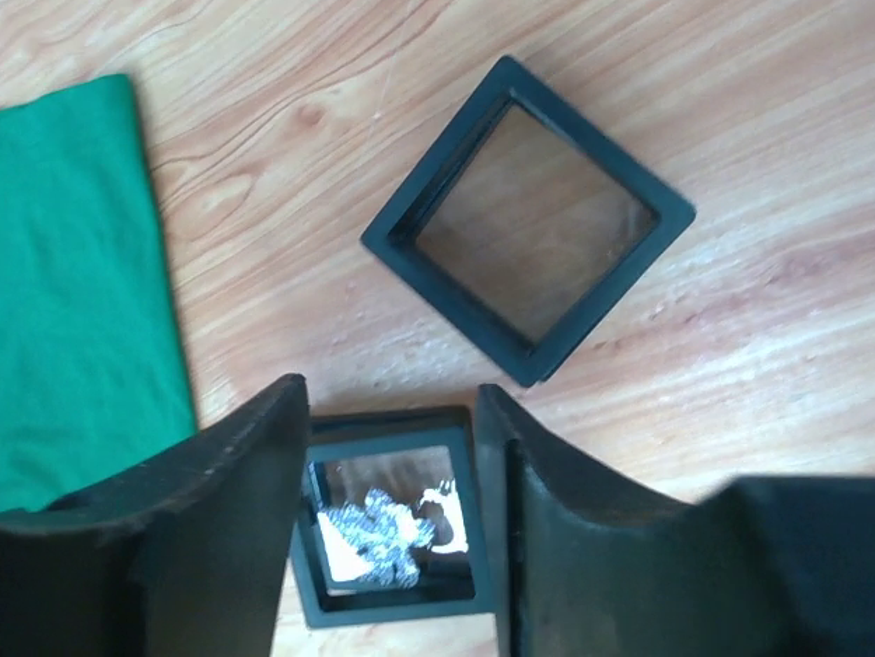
**Could you tell me how far to the left or right the brooch at [385, 523] is from the fingers? (Unit: cm)**
left 0.4

